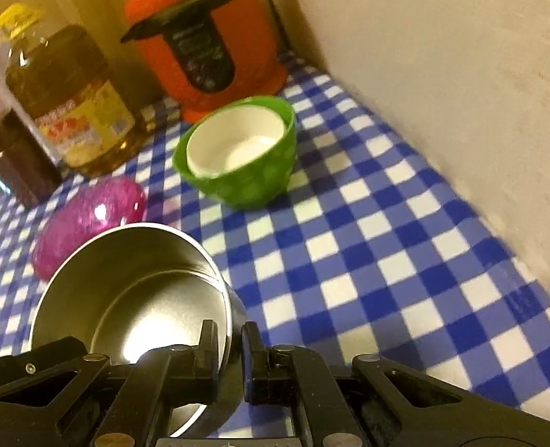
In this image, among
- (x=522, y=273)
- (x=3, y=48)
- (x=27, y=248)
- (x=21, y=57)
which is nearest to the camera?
(x=522, y=273)

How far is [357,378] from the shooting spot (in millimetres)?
86

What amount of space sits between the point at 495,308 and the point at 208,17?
494mm

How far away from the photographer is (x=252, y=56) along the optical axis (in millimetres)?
559

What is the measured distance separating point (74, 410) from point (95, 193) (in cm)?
51.7

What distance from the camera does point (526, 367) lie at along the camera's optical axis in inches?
8.86

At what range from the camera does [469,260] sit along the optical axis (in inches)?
12.01

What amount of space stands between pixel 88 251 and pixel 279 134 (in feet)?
1.012

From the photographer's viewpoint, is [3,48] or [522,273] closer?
[522,273]

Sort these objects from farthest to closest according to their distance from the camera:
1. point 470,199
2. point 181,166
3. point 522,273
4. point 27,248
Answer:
point 27,248, point 181,166, point 470,199, point 522,273

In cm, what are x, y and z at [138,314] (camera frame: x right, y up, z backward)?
(-6.9, -4.7, -18.6)

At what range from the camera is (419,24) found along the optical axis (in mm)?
291

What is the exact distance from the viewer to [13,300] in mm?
486

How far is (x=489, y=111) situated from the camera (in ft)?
0.854

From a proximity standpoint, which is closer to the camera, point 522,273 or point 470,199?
point 522,273

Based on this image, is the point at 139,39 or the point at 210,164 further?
the point at 139,39

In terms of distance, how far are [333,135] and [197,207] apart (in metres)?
0.198

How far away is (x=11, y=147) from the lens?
61.0 cm

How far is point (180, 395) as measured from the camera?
0.088 metres

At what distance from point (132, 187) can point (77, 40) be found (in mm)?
291

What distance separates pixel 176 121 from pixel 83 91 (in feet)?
0.624

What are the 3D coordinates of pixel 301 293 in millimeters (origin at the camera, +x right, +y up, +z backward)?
(24, -62, -343)

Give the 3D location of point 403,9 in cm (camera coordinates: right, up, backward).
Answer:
(12.2, 19.3, -30.1)
